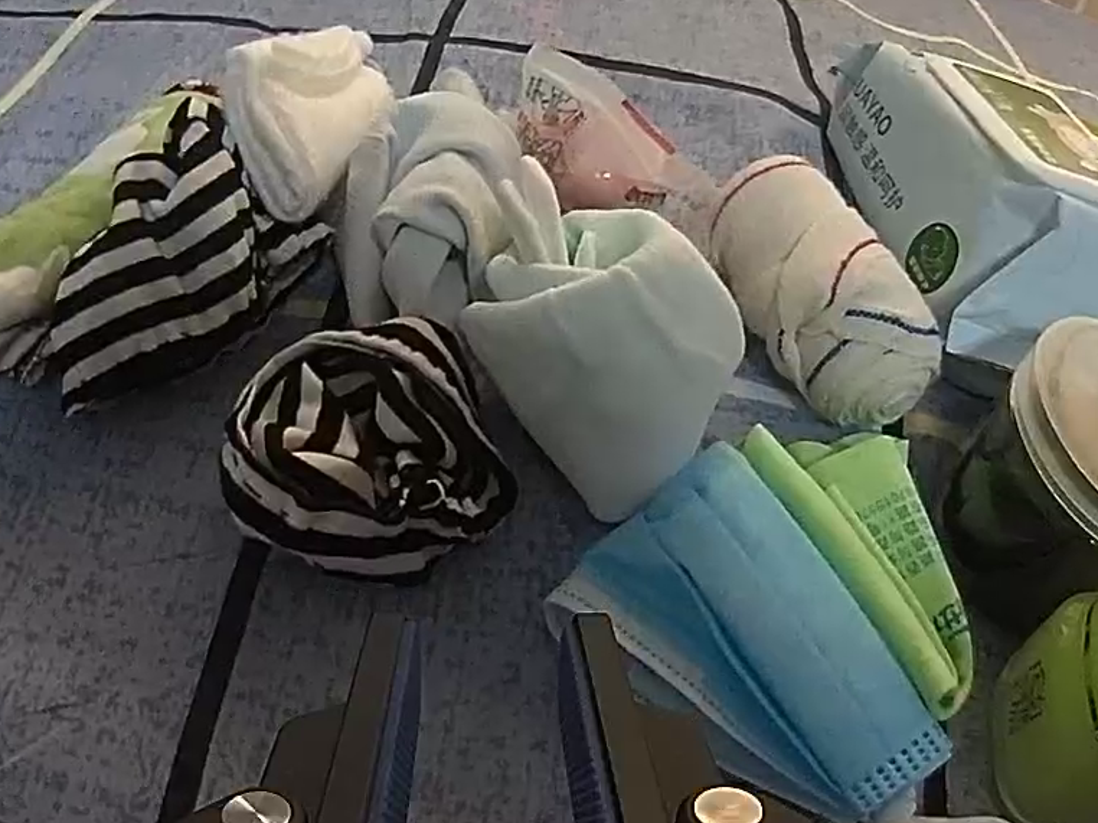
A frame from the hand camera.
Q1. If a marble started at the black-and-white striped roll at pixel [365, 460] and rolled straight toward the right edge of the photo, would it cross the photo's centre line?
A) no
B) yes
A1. B

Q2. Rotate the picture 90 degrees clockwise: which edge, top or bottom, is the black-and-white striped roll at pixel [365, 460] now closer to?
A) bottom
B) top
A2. B

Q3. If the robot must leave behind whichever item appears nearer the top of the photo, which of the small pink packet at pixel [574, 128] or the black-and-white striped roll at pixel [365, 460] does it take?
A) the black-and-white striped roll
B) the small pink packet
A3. A

